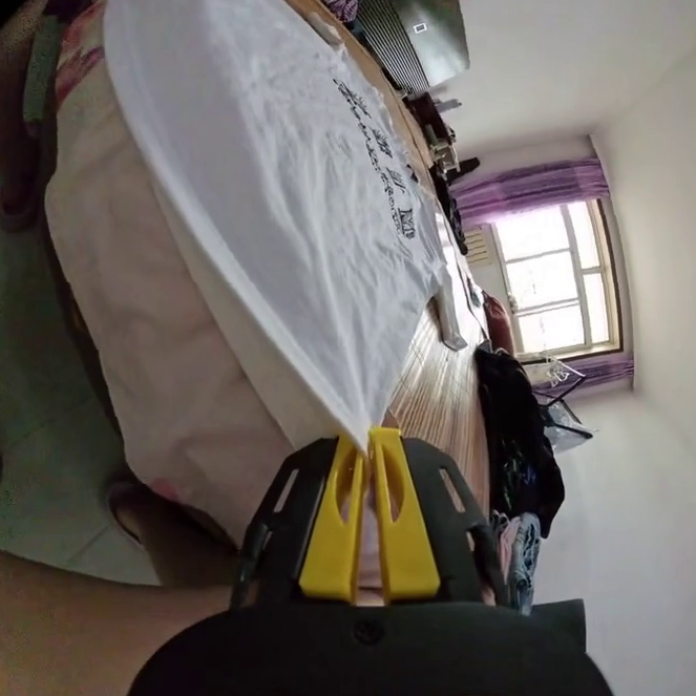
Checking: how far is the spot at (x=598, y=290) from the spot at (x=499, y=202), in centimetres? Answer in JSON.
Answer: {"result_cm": 274.4}
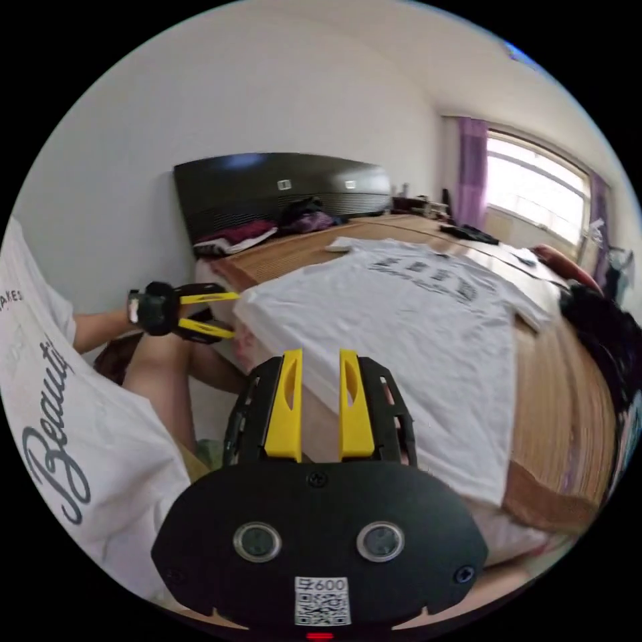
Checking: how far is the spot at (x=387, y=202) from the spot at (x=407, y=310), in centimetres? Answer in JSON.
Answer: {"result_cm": 320.3}
